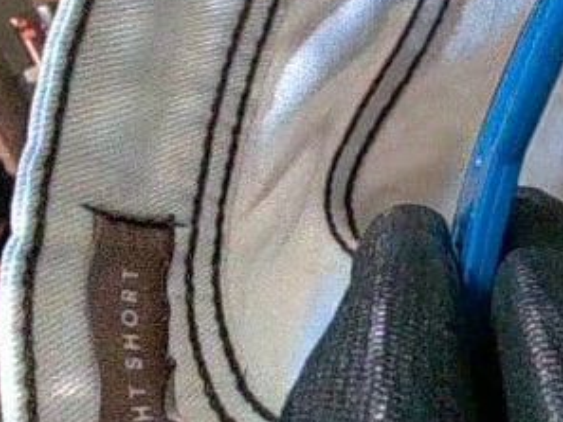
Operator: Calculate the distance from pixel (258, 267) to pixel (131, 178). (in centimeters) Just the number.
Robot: 2.9
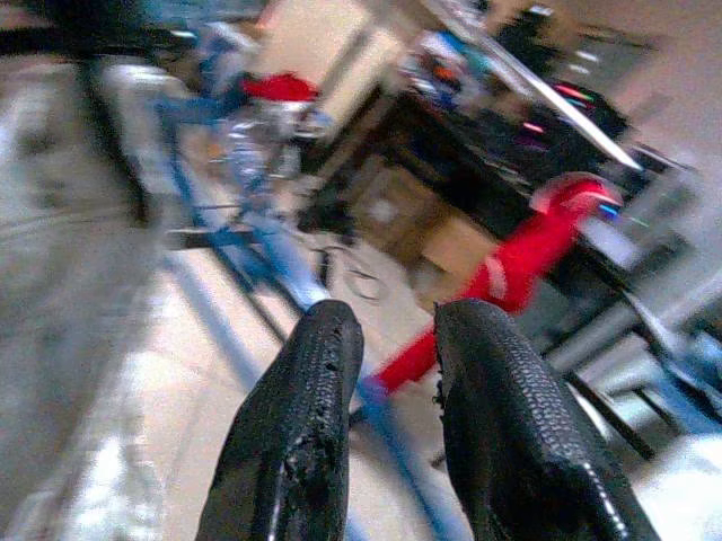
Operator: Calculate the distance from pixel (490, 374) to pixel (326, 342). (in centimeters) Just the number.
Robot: 2.7
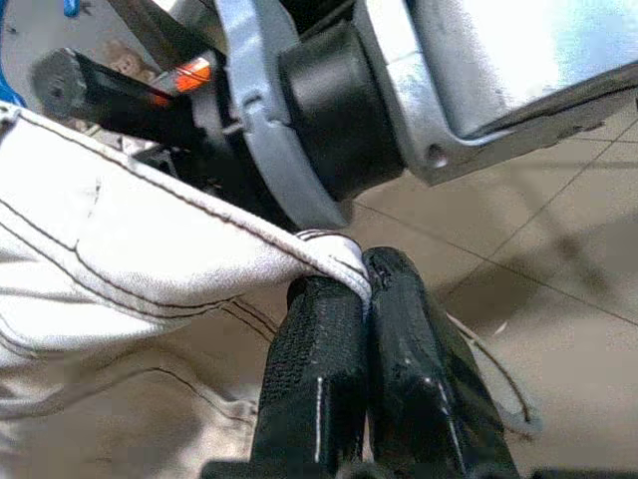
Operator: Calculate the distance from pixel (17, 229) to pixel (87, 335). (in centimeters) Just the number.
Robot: 3.0
